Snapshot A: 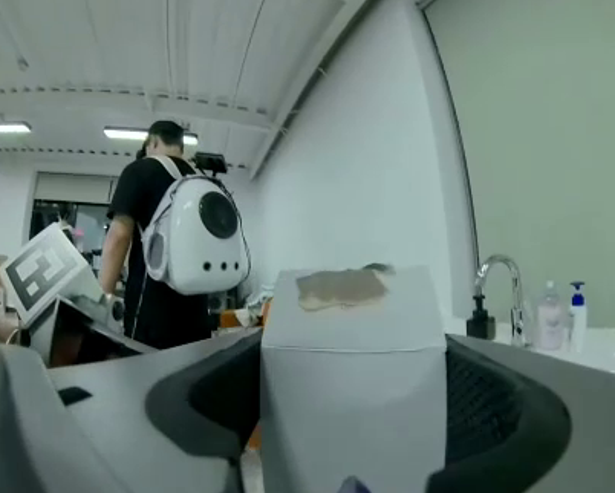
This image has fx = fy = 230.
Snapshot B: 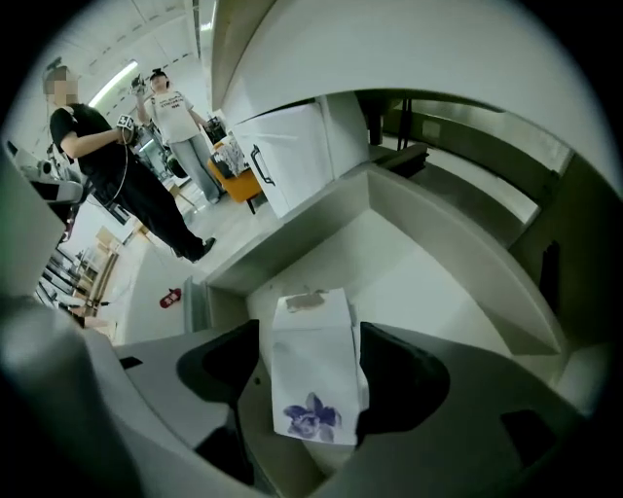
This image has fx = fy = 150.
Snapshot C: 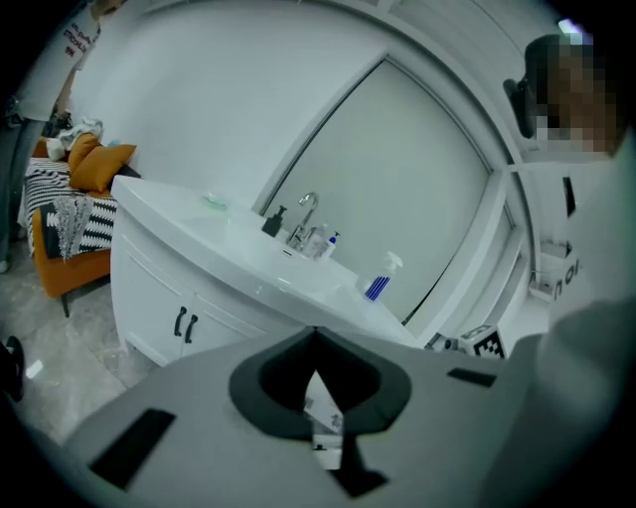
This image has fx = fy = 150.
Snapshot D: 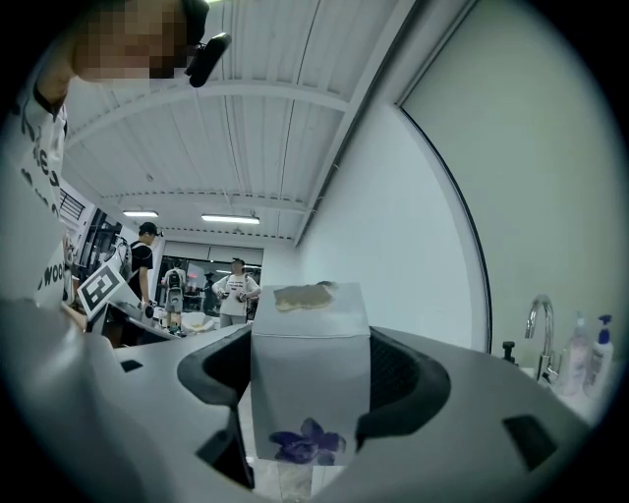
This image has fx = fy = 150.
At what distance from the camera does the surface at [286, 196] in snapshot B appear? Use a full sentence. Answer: Looking through the camera, the surface at [286, 196] in snapshot B is about 372 mm away.
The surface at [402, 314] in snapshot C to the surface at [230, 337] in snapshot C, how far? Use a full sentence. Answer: A straight line from the surface at [402, 314] in snapshot C to the surface at [230, 337] in snapshot C would be 1391 mm long.
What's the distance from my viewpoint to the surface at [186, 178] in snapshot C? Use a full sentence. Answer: Measured from the camera, the surface at [186, 178] in snapshot C is 613 mm away.
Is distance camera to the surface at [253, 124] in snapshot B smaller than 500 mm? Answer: yes
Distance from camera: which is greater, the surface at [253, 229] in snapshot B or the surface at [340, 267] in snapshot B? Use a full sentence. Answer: Checking the surface at [253, 229] in snapshot B against the surface at [340, 267] in snapshot B, the farther from the camera turns out to be the surface at [253, 229] in snapshot B.
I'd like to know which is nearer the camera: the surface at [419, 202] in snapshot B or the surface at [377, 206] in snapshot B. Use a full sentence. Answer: Looking at the surface at [419, 202] in snapshot B and the surface at [377, 206] in snapshot B, what sits nearer the lens is the surface at [419, 202] in snapshot B.
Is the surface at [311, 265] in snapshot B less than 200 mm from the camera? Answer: yes
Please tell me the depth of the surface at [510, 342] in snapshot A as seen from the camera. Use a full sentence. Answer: The surface at [510, 342] in snapshot A appears at a camera distance of 475 mm.
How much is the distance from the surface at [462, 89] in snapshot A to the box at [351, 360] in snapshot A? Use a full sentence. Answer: Measured point to point, the surface at [462, 89] in snapshot A and the box at [351, 360] in snapshot A are 1236 mm apart.
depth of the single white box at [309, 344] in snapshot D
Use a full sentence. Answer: The single white box at [309, 344] in snapshot D lies at roughly 85 mm from the camera.
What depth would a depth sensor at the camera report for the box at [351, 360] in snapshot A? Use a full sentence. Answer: The distance from the camera to the box at [351, 360] in snapshot A comes out to 72 mm.
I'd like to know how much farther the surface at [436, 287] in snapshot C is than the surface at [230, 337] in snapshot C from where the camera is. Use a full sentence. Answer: The depth of the surface at [436, 287] in snapshot C exceeds that of the surface at [230, 337] in snapshot C by 859 mm.
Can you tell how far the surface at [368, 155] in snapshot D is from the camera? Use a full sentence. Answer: Looking through the camera, the surface at [368, 155] in snapshot D is about 1100 mm away.
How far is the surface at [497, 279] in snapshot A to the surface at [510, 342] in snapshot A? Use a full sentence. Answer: Measured in 3D, the distance from the surface at [497, 279] in snapshot A to the surface at [510, 342] in snapshot A is 308 mm.
